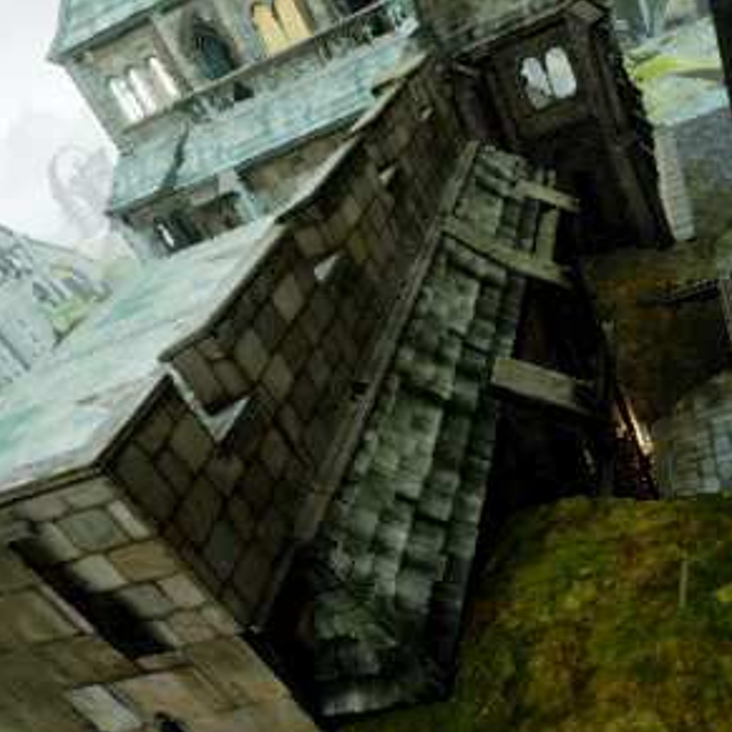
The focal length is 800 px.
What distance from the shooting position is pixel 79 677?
8.08 meters

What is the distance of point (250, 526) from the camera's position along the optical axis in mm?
7771

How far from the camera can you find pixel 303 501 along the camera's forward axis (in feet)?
28.3

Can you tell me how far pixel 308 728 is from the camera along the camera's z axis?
7769mm

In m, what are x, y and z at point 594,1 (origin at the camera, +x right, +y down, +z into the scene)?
(10.57, -15.88, 38.40)

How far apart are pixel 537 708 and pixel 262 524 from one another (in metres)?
3.18

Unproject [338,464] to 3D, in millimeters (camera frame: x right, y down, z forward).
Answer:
(-265, 1159, 9242)

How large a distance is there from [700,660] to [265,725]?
193 inches

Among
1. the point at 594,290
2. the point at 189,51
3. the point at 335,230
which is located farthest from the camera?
the point at 189,51

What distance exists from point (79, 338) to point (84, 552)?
1311 cm

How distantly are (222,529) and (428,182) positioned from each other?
10083 mm

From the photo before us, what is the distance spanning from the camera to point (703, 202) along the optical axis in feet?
115

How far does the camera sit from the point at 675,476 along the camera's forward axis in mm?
23619

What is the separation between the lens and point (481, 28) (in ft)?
104

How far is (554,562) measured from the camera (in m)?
8.13

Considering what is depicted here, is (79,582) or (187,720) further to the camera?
(187,720)

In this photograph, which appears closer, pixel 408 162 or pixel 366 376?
pixel 366 376

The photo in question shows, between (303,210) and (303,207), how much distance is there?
65 millimetres

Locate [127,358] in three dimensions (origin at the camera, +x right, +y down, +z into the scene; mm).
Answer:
(-4232, 54, 16236)

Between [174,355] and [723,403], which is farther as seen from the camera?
[723,403]

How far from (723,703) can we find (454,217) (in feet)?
40.5

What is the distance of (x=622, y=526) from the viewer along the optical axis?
26.2ft

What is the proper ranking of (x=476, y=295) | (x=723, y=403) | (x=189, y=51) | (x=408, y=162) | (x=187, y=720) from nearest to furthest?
(x=187, y=720)
(x=476, y=295)
(x=408, y=162)
(x=723, y=403)
(x=189, y=51)
